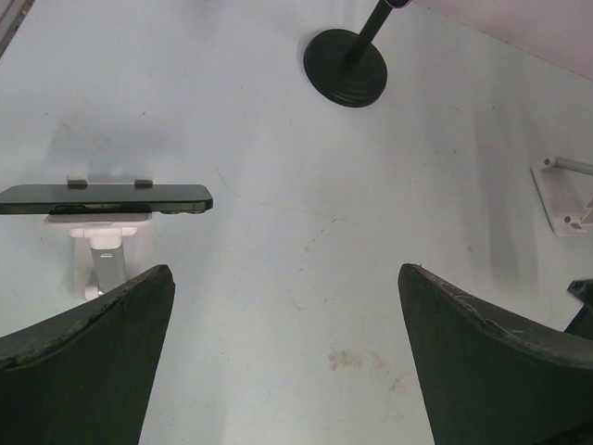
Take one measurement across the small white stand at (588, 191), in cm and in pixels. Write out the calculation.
True size ≈ 9.0 cm
Edges: (585, 233), (591, 164)
Size in the image = √((591 - 585)² + (233 - 164)²) = 69 px
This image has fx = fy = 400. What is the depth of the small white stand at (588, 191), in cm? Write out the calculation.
Depth = focal length · true size / size in the image = 400 · 9.0 / 69 = 52.2 cm
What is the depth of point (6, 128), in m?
0.370
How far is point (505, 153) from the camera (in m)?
0.557
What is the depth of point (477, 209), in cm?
50.8
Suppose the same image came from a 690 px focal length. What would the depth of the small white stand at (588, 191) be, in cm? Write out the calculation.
Depth = focal length · true size / size in the image = 690 · 9.0 / 69 = 90.0 cm
